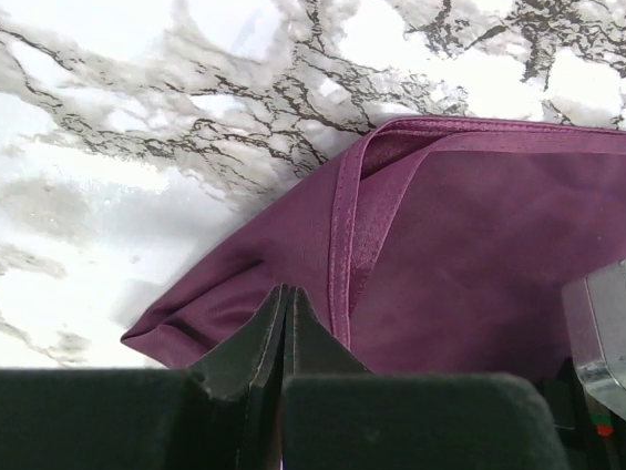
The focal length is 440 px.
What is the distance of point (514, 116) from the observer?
168 mm

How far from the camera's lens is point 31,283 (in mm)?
161

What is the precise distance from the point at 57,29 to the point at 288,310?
0.108 meters

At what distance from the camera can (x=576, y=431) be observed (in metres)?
0.157

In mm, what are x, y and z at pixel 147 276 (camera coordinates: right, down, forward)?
(-65, 16, 169)

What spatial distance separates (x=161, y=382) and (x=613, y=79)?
7.89 inches

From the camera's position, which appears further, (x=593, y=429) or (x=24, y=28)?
(x=593, y=429)

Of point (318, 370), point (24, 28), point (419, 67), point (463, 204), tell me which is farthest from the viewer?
point (463, 204)

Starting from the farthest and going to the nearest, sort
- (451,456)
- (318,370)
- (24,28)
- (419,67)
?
(419,67), (24,28), (318,370), (451,456)

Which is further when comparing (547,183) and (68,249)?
(547,183)

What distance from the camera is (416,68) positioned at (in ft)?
0.503

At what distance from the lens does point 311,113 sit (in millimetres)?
153

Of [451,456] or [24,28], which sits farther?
[24,28]

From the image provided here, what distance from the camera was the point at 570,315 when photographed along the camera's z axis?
141 millimetres

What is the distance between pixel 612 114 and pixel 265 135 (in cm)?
14.0

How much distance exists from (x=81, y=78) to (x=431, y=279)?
0.510 feet

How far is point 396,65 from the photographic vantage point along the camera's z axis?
0.151 metres

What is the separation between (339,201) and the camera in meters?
0.148

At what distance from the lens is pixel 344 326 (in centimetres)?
16.7

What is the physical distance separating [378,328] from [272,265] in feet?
0.219

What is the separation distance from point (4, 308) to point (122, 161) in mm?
77

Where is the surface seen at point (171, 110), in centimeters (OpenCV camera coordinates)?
(-4.7, -4.1, 14.4)

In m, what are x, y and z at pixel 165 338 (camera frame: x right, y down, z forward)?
(-0.058, 0.041, 0.170)
